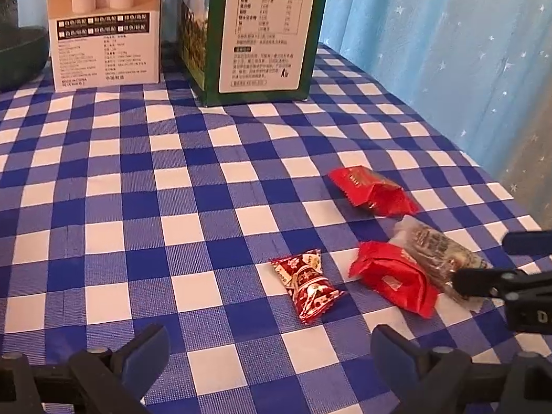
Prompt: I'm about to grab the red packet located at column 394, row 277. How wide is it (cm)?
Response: 3.1 centimeters

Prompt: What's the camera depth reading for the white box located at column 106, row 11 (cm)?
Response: 35.9 centimeters

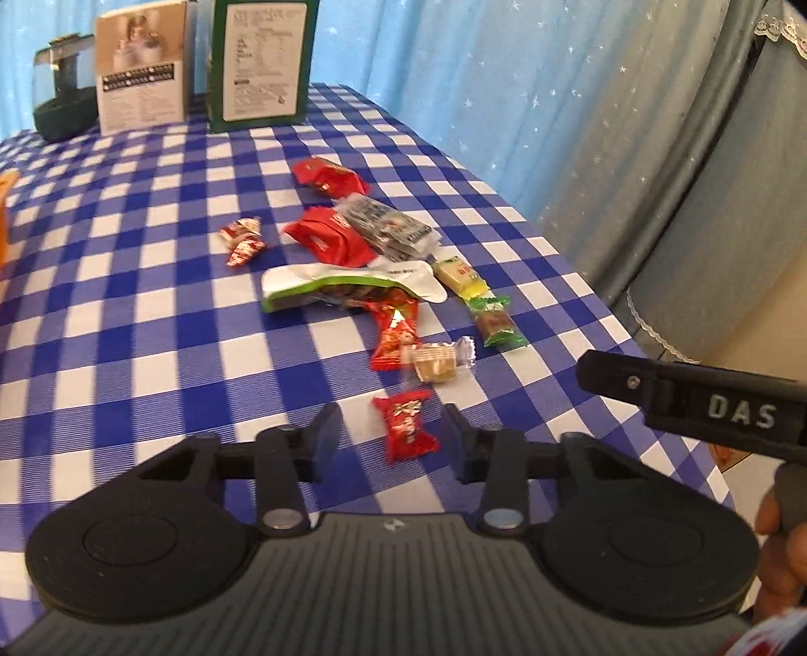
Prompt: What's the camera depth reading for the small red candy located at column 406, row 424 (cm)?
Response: 17.8 centimeters

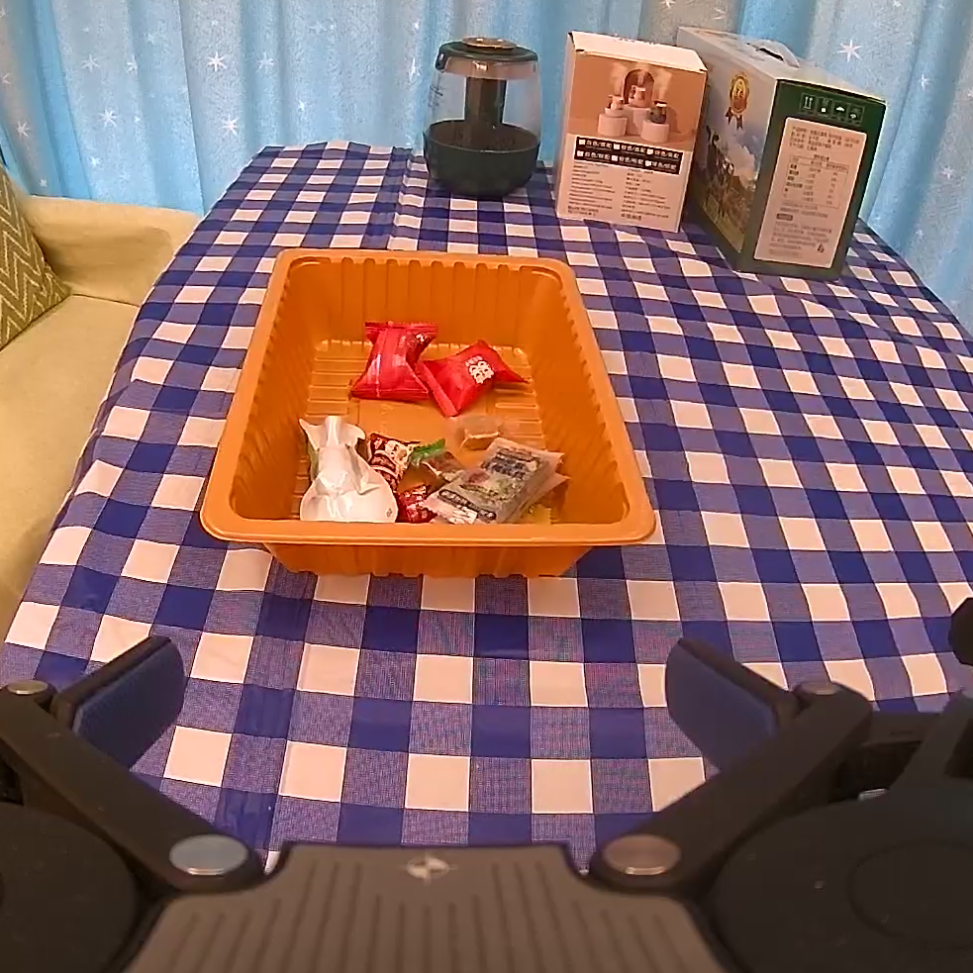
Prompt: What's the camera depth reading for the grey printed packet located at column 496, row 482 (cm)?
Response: 40.2 centimeters

